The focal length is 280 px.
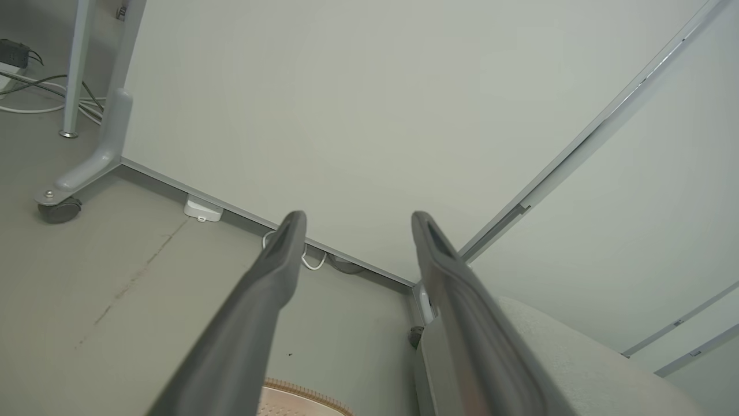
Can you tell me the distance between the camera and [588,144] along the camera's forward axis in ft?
2.414

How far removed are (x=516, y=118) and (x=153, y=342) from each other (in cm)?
89.9

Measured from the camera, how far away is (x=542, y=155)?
0.745 metres

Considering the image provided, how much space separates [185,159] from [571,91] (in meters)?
0.944

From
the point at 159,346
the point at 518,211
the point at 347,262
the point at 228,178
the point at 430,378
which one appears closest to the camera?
the point at 159,346

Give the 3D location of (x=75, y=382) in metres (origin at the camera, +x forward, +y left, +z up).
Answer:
(0.394, 0.446, -0.278)

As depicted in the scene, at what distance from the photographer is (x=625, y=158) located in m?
0.755

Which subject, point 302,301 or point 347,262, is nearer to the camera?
point 302,301

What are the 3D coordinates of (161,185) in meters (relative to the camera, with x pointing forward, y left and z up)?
(0.779, 0.583, 0.038)

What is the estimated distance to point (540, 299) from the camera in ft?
3.483

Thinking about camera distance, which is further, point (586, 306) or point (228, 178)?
point (586, 306)

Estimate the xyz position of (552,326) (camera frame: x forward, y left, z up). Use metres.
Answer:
(0.629, -0.414, -0.288)

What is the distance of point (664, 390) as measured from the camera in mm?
677

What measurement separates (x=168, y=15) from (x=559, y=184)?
1.018 m

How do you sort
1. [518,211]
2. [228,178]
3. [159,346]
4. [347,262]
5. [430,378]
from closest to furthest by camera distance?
[159,346]
[430,378]
[228,178]
[518,211]
[347,262]

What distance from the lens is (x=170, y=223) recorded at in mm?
702

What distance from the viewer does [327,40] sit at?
0.573 meters

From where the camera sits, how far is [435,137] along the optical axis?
699 mm

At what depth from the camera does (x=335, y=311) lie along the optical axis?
2.602ft

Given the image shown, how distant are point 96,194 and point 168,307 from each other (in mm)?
344

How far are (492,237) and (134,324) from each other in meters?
0.915

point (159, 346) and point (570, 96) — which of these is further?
point (570, 96)

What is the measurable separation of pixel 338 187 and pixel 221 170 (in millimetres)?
298
